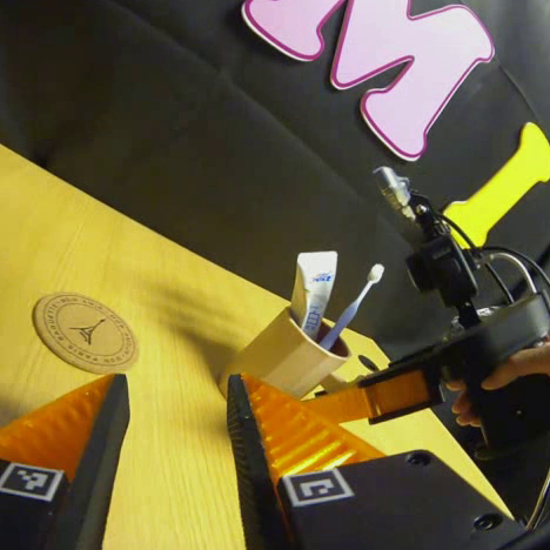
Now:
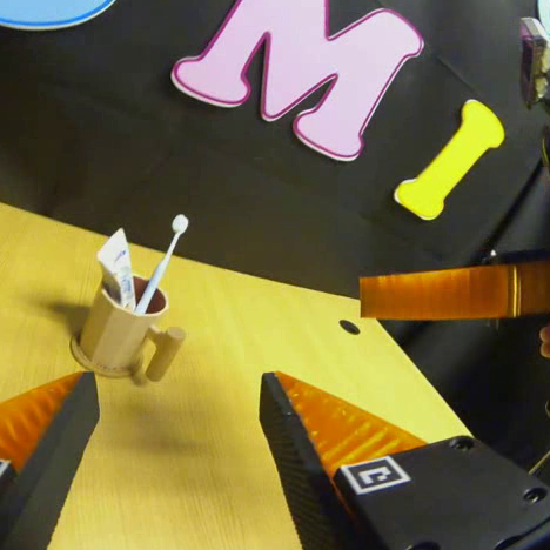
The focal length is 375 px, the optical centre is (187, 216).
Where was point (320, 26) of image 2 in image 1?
[403, 3]
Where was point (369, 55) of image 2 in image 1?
[445, 47]
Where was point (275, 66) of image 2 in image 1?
[353, 30]
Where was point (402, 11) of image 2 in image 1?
[477, 13]
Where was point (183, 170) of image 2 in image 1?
[228, 130]
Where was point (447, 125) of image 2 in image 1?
[505, 145]
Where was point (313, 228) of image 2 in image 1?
[353, 238]
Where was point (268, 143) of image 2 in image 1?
[330, 118]
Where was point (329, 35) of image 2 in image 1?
[410, 15]
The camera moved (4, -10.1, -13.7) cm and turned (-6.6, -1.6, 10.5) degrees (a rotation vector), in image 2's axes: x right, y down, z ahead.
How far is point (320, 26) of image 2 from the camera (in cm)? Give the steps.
In image 1: (403, 3)
Lens distortion: too large to triangulate
Depth by eye ≈ 45.7 cm
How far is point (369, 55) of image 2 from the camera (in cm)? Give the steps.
In image 1: (445, 47)
Lens distortion: too large to triangulate
Depth by eye ≈ 49.1 cm
